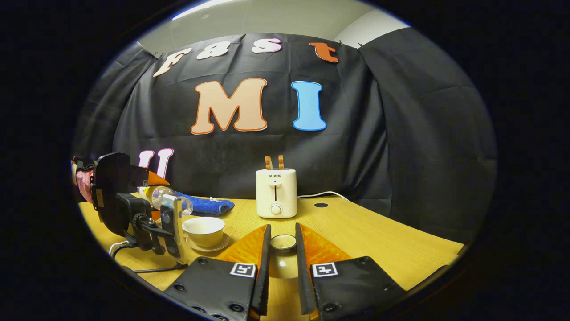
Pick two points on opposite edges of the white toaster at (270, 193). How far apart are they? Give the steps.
Actual size ≈ 12.8 cm
Edge pixels: (256, 194), (296, 193)
Size in pixels = sqrt((296 - 256)^2 + (194 - 193)^2) = 40 px
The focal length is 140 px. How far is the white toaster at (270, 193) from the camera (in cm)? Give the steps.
Depth = focal length * actual size / size in pixels = 140 * 12.8 / 40 = 44.8 cm
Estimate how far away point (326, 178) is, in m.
0.688
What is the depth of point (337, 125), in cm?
67.5
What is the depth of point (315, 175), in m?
0.687
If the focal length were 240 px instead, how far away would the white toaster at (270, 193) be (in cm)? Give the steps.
Depth = focal length * actual size / size in pixels = 240 * 12.8 / 40 = 76.8 cm
